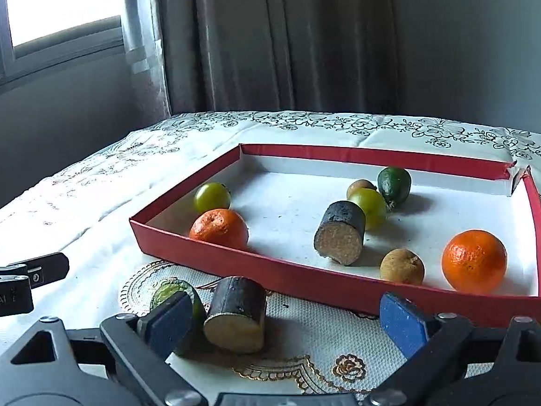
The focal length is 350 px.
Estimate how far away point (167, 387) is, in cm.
6.1
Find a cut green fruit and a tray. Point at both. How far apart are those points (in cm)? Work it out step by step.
Cut green fruit: pixel (394, 181), depth ≈ 29.7 cm
Tray: pixel (283, 187), depth ≈ 36.3 cm
Gap across the image ≈ 9.9 cm
Depth gap = 36.3 − 29.7 = 6.6 cm
Straight-line distance = √(gap across the image² + depth gap²) = √(9.9² + 6.6²) = 11.9 cm
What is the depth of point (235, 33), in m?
0.790
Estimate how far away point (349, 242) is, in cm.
23.7
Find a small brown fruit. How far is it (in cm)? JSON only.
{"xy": [402, 265], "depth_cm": 20.3}
